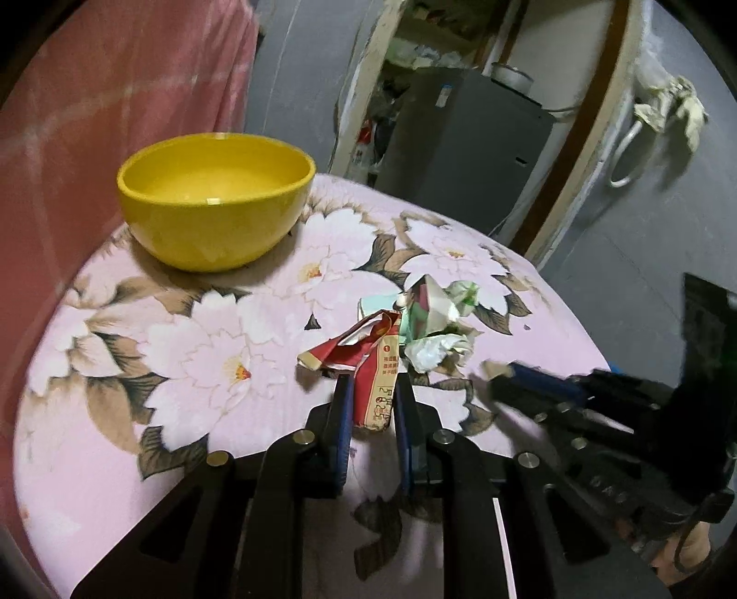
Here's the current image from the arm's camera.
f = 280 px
What's the as-the-crow-flies distance from the spot at [583, 354] to the spot at [560, 362]?
1: 4.4 centimetres
2: 6.9 centimetres
1
Which is more close to camera, the spot at [142, 216] or the spot at [469, 456]?
1: the spot at [469, 456]
2: the spot at [142, 216]
1
From this vantage point, how far off is the spot at [560, 362]?
1: 62.1 centimetres
2: 34.3 centimetres
3: 19.0 centimetres
3
From this vantage point, how far off is the spot at [300, 441]?
1: 7.6 centimetres
2: 3.9 centimetres
1
